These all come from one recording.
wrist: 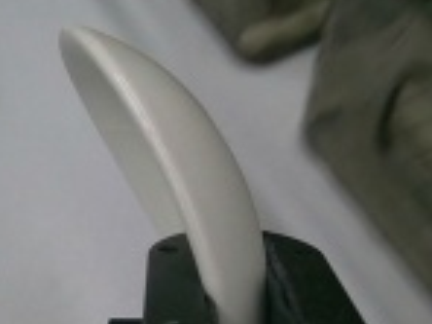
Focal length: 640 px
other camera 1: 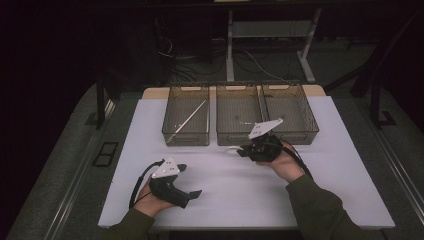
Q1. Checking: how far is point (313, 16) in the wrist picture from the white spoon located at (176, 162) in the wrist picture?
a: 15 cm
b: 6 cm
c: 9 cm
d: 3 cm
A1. a

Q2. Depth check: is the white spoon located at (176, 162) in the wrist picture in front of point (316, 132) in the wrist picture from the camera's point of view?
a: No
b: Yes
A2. b

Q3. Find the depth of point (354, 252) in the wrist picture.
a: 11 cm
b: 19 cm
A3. b

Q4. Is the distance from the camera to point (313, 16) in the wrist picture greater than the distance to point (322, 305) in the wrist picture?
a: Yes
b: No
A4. a

